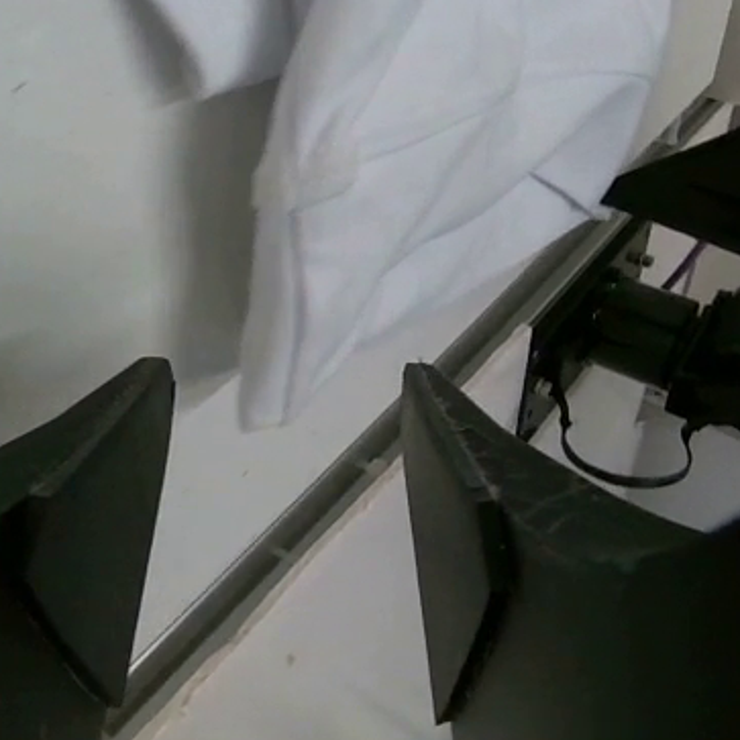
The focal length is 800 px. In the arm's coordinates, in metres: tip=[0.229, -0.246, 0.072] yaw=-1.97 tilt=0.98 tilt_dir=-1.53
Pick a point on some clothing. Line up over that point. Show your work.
Clothing: at (449, 58)
Where the gripper would land: (70, 280)
Gap right in the picture ≈ 0.097 m
Gap up in the picture ≈ 0.038 m
Picture right, in the arm's axes = (cos(yaw), sin(yaw)) = (cos(-1.97), sin(-1.97)) = (-0.389, -0.921)
Picture up, in the arm's axes = (-sin(yaw), cos(yaw)) = (0.921, -0.389)
Move = gap right × picture right + gap up × picture up = 0.097 × (-0.389, -0.921) + 0.038 × (0.921, -0.389) = (-0.003, -0.104) m
New position = tip + move = (0.229, -0.246) + (-0.003, -0.104) = (0.226, -0.350) m
Distance to move = √((-0.003)² + (-0.104)²) = 0.104 m
Lined up before moving (within 0.02 m)? 0.104 ≥ 0.02, so no
